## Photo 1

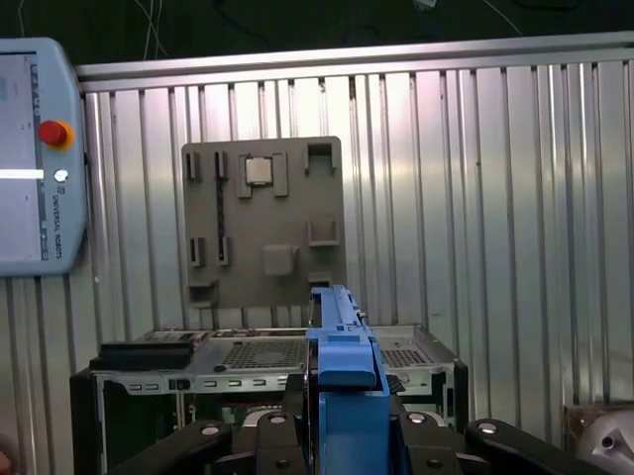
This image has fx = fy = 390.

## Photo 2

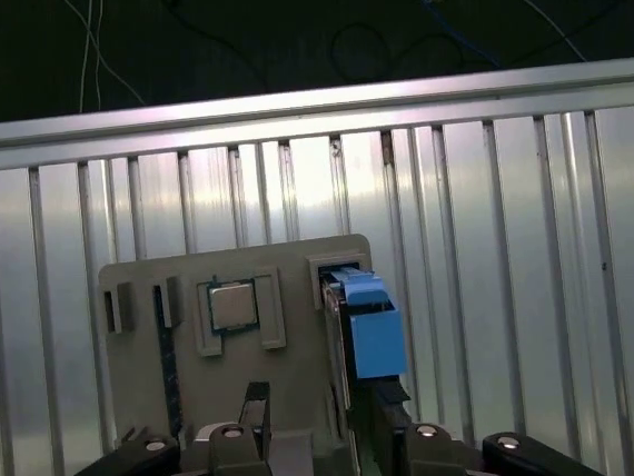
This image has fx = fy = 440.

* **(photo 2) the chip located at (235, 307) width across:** 32 mm
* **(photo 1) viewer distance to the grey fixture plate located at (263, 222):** 513 mm
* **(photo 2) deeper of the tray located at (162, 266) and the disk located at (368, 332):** the tray
